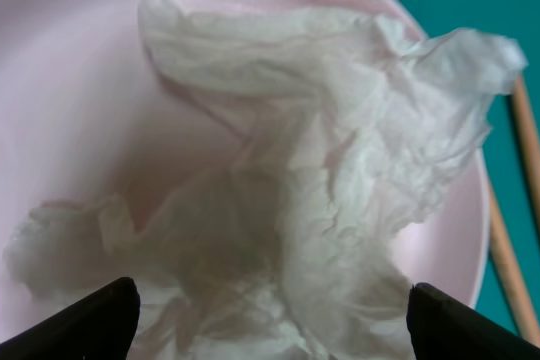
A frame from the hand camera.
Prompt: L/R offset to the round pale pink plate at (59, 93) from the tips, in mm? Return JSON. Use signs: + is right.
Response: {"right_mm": -64}

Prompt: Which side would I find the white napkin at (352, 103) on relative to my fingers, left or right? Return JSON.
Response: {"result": "right"}

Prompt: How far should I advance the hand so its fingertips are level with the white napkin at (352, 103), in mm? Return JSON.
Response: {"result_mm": 35}

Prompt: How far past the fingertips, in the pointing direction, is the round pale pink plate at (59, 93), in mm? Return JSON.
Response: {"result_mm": 28}

